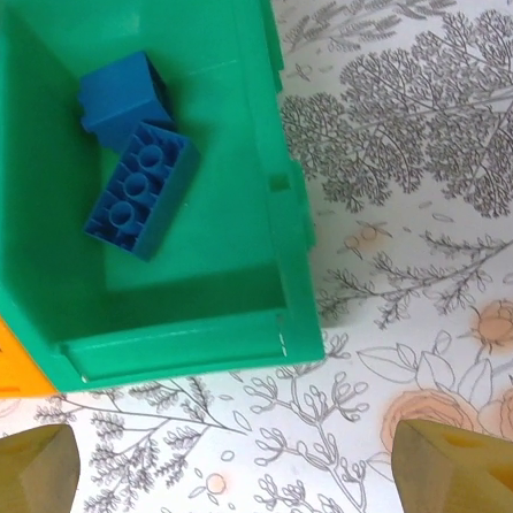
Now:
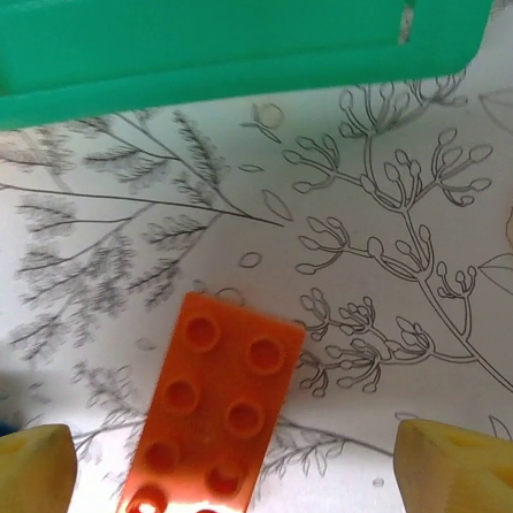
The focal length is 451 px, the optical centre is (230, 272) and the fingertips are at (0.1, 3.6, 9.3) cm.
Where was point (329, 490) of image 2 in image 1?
out of view
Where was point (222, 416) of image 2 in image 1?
out of view
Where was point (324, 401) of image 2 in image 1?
out of view
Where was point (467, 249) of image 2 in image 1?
[358, 448]
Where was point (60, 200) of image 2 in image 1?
[114, 416]
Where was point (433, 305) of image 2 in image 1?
[340, 486]
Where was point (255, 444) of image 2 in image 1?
out of view
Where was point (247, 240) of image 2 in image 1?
[225, 443]
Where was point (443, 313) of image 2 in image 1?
[347, 492]
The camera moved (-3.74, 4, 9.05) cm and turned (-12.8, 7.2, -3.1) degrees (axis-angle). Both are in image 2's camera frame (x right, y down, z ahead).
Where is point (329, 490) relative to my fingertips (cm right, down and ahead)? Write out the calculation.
Match in image 1: out of view, so can't triangulate
Estimated depth ~ 12.5 cm
Right of the camera = (x - centre x) * depth / focal length = (329 - 230) * 12.5 / 451 = 2.7 cm
Down from the camera = (y - centre y) * depth / focal length = (490 - 272) * 12.5 / 451 = 6.0 cm
From the fingertips = (right, down, depth) - fingertips = (2.7, 6.0, 12.5) - (0.1, 3.6, 9.3) = (2.6, 2.4, 3.2) cm
Would the fingertips close on that exact spot? no
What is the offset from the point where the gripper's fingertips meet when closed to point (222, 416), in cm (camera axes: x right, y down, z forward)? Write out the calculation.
Match in image 1: out of view, so can't triangulate
Estimated depth ~ 11.1 cm
Right of the camera = (x - centre x) * depth / focal length = (222 - 230) * 11.1 / 451 = -0.2 cm
Down from the camera = (y - centre y) * depth / focal length = (416 - 272) * 11.1 / 451 = 3.5 cm
From the fingertips = (right, down, depth) - fingertips = (-0.2, 3.5, 11.1) - (0.1, 3.6, 9.3) = (-0.3, -0.1, 1.8) cm
Would the fingertips close on that exact spot? no
